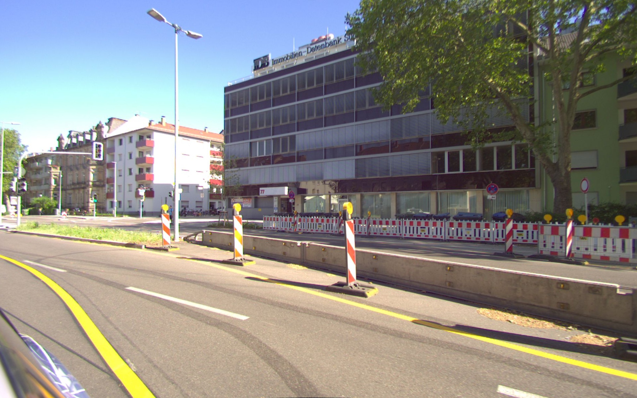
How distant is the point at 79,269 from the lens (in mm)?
7954

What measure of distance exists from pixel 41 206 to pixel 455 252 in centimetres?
8919

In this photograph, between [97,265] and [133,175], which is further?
[133,175]

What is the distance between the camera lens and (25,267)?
28.5ft

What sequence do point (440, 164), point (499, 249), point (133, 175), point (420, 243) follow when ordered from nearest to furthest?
1. point (499, 249)
2. point (420, 243)
3. point (440, 164)
4. point (133, 175)

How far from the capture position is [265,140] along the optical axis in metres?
38.7

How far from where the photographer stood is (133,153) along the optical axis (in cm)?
5688

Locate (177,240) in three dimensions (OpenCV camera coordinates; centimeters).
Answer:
(-555, 170, 1348)

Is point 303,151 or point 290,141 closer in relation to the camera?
point 303,151

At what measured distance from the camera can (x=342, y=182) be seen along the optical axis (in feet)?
108

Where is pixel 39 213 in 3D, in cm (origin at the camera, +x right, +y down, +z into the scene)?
(-5861, 322, 7078)

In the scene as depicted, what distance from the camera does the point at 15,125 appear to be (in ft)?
95.8

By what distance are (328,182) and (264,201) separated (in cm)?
991

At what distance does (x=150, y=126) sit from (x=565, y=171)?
212 ft

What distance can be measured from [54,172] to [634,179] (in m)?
93.7

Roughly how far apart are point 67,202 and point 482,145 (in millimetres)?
83304

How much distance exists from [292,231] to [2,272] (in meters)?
15.7

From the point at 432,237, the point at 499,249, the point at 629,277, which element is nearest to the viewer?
the point at 629,277

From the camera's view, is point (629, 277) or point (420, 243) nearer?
point (629, 277)

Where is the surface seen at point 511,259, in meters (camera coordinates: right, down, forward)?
(6.04, 1.84, 10.13)

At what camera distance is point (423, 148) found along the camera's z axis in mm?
28543

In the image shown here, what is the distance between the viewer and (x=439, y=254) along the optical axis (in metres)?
10.3

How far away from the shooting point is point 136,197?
2199 inches
